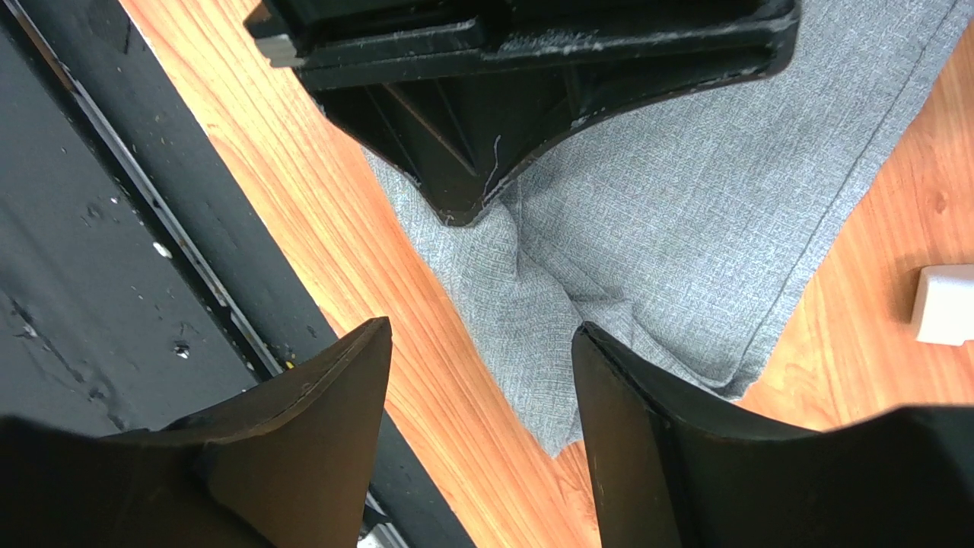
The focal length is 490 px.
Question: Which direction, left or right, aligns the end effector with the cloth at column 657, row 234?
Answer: Right for the cloth at column 657, row 234.

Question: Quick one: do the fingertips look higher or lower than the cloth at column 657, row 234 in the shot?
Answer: The fingertips are lower in the shot.

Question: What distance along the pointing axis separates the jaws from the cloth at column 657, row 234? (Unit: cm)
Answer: Around 6.4 cm forward.

